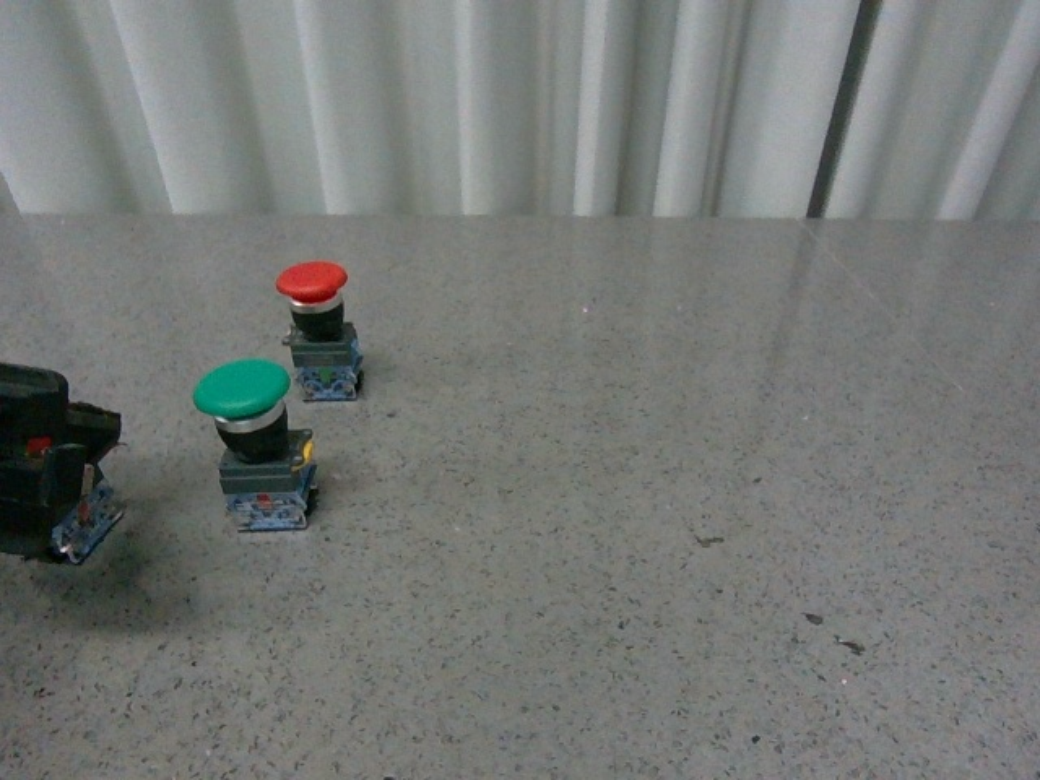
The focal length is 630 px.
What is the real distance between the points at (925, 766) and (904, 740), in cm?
0.9
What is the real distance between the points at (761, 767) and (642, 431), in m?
0.182
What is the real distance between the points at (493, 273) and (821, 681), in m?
0.392
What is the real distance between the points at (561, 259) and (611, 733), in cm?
42.4
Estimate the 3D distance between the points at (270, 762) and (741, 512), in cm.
22.6
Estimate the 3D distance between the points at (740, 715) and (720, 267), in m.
0.413
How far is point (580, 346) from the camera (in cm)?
44.2
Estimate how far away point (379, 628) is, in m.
0.257
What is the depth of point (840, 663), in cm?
24.6
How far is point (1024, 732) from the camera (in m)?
0.225
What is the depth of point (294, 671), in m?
0.241
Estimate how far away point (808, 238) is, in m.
0.625
